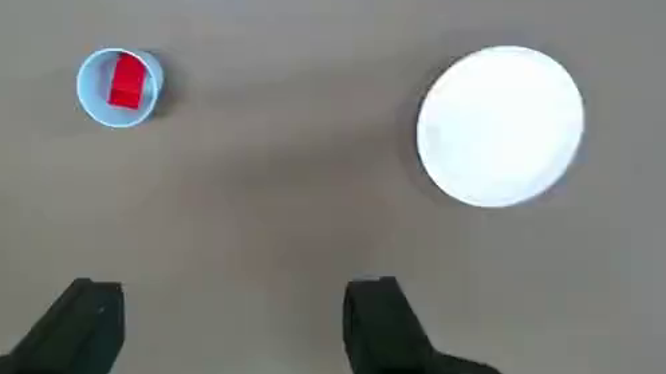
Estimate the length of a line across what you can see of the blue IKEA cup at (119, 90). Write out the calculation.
Actual span ≈ 8.1 cm
Edges: (119, 48), (119, 128)
Span in pixels = 128 - 48 = 80 px
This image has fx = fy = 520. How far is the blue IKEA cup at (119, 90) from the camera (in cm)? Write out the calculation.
Depth = focal length · actual span / span in pixels = 520 · 8.1 / 80 = 52.6 cm
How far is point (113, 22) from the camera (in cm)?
56.3
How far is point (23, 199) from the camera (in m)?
0.615
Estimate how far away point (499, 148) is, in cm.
58.9
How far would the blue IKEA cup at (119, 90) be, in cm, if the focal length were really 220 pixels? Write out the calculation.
Depth = focal length · actual span / span in pixels = 220 · 8.1 / 80 = 22.3 cm
